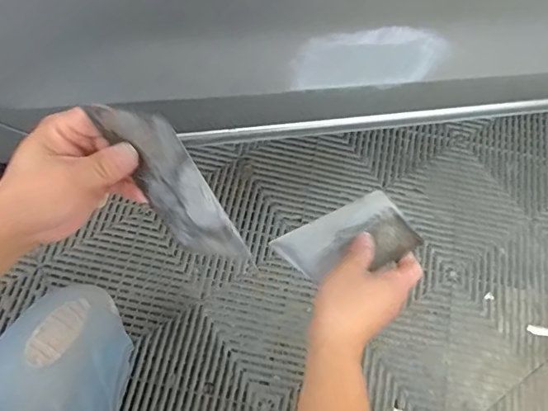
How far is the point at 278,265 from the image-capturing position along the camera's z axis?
2.873ft

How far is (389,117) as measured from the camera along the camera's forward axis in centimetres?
64.3

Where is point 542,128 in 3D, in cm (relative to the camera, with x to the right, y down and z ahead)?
(55.1, -15.8, 99.6)

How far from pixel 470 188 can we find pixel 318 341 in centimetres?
67.5

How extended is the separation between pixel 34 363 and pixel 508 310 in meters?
0.754

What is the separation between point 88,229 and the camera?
2.872 feet

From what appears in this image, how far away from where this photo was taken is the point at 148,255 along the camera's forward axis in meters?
0.874

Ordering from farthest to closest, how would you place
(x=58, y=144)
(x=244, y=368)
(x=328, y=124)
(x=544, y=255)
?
(x=544, y=255), (x=244, y=368), (x=328, y=124), (x=58, y=144)

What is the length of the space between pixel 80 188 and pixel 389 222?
290 mm

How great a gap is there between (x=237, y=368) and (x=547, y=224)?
63.8cm

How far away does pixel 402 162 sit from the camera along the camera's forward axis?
0.964m

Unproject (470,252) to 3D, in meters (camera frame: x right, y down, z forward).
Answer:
(0.363, 0.086, 0.899)

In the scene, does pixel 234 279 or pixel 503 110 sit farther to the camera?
pixel 234 279

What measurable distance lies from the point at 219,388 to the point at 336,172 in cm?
44.3

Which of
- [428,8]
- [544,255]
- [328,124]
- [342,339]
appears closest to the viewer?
[342,339]

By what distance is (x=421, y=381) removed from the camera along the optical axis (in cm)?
81.2

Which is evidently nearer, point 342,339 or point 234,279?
point 342,339

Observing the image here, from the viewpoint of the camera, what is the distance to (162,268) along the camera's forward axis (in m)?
0.865

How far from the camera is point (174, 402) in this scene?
0.778 meters

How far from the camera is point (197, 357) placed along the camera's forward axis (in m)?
0.808

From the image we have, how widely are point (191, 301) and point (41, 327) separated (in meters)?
0.280

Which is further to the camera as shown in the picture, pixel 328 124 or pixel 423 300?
pixel 423 300

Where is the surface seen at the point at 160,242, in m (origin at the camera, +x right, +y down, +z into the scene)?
(-0.206, 0.067, 0.881)
